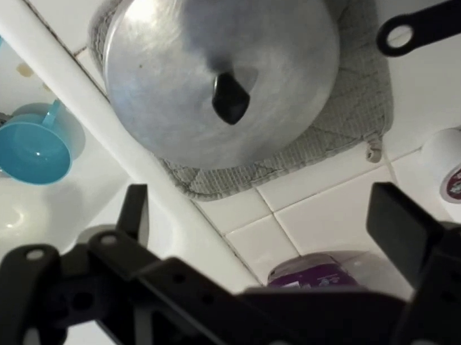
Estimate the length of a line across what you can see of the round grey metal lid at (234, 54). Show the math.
Real size ≈ 14.6 cm
Edges: (104, 65), (338, 47)
Size in pixels = sqrt((338 - 104)^2 + (65 - 47)^2) = 235 px
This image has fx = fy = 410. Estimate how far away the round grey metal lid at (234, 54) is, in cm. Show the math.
Distance from the camera = focal length * real size / size in pixels = 410 * 14.6 / 235 = 25.5 cm
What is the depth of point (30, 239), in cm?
63.8
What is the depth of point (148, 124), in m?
0.276
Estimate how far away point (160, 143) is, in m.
0.286
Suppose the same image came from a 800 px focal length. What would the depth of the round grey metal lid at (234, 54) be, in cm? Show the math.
Distance from the camera = focal length * real size / size in pixels = 800 * 14.6 / 235 = 49.7 cm
